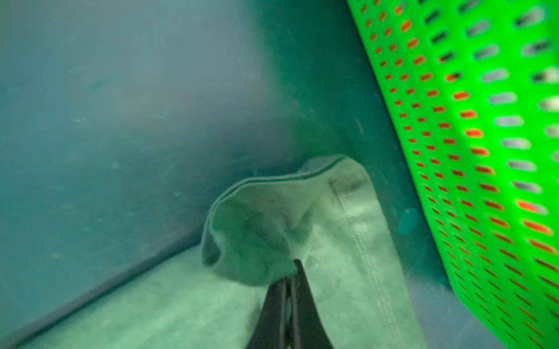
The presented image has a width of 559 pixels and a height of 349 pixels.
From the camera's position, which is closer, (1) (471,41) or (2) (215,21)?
(1) (471,41)

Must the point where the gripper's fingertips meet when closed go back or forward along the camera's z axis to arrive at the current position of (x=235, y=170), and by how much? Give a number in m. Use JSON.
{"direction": "forward", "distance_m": 0.019}

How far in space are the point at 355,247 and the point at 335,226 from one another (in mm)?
18

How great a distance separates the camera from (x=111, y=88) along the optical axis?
0.100 m

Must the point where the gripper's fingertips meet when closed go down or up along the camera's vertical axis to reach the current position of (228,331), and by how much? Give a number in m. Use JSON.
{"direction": "down", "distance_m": 0.038}

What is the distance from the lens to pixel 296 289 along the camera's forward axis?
0.074m

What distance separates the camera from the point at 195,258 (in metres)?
0.108

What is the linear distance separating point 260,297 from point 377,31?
0.152 m

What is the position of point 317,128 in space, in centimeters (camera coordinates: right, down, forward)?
(2.3, -2.2, 12.2)

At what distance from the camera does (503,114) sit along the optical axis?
2.60 inches

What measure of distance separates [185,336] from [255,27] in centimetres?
16.6

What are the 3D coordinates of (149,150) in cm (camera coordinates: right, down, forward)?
(-7.0, -0.8, 10.4)

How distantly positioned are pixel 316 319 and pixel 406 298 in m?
0.107

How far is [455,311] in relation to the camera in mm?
148

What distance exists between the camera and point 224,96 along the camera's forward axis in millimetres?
111

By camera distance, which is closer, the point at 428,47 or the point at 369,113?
the point at 428,47

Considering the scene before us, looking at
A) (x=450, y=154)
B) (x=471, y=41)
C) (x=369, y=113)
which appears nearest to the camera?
(x=471, y=41)

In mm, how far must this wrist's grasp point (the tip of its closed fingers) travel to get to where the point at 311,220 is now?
37

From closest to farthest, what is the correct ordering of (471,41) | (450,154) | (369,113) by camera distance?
(471,41) < (450,154) < (369,113)

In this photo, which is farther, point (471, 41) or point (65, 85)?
point (65, 85)

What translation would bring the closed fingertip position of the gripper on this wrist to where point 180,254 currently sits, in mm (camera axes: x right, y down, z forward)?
(-54, -4, 14)

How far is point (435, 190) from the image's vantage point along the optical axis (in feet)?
0.368

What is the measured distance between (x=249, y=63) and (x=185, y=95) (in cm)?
3.9

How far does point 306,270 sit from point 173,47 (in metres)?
0.142

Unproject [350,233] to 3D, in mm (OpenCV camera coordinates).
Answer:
(43, 40, 122)

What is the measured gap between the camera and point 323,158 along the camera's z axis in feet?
0.393

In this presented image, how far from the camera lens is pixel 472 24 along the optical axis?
6.4 cm
